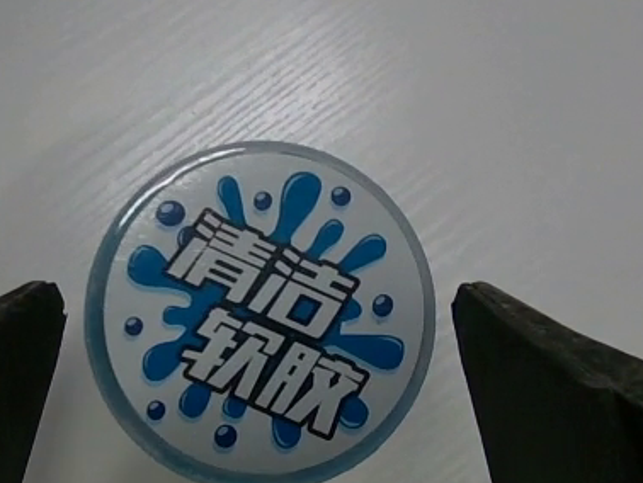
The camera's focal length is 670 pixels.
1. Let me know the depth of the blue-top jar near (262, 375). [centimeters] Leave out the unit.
11.7
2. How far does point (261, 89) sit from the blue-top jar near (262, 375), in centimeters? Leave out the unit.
10.0
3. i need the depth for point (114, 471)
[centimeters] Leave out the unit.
17.7
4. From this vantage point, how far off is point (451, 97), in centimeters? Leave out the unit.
19.8
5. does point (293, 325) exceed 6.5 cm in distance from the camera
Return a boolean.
true
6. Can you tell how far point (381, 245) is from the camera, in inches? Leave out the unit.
4.8
